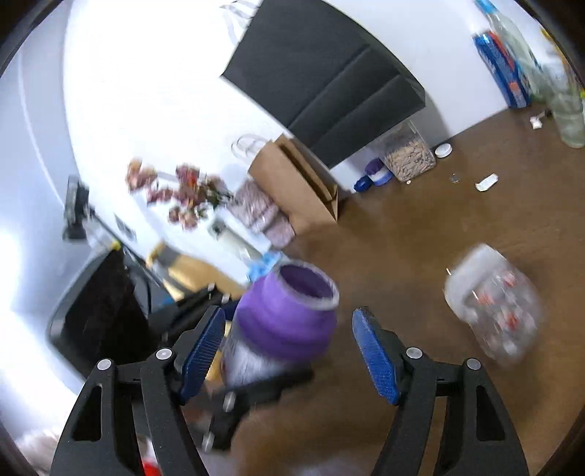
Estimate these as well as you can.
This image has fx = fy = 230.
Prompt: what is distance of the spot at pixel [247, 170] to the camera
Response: Depth: 712 millimeters.

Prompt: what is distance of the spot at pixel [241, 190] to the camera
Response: Depth: 677 millimeters.

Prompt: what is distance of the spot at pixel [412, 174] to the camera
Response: Depth: 396 millimeters.

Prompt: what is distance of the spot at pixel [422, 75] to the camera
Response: Depth: 298 millimeters.

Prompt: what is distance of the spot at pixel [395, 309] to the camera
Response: Depth: 254 millimeters.

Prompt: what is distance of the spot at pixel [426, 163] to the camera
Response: Depth: 362 millimeters.

